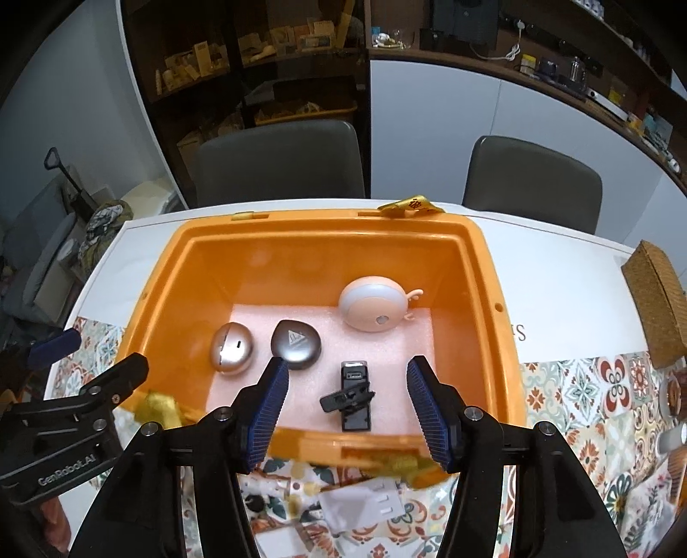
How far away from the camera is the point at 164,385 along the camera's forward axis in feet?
0.623

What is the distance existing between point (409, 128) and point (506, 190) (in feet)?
1.354

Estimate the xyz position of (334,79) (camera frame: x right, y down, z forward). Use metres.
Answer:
(-0.057, -0.938, 0.863)

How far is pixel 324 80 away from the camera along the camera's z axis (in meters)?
0.859

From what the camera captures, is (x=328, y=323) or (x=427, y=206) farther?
(x=328, y=323)

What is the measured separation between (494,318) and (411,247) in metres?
0.102

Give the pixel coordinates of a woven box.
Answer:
[657,300]

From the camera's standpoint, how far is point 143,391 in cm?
15.7

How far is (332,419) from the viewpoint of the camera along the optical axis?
0.827 feet

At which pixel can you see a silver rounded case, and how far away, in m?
(230,349), 0.265 m

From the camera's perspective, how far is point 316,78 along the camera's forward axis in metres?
0.853

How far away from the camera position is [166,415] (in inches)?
4.82

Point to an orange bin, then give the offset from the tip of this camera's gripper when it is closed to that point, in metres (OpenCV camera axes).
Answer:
[493, 274], offset (0.108, -0.052, 0.047)

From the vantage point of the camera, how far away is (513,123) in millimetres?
590

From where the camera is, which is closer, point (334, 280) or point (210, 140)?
point (334, 280)

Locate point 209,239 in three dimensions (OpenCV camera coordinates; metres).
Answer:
(-0.138, -0.056, 0.235)

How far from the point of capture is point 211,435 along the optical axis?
0.066 metres

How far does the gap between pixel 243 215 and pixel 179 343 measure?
13.8 centimetres

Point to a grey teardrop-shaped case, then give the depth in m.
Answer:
(296, 344), 0.270 m

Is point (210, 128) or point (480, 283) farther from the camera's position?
point (210, 128)

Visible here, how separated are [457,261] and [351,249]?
9.5 centimetres
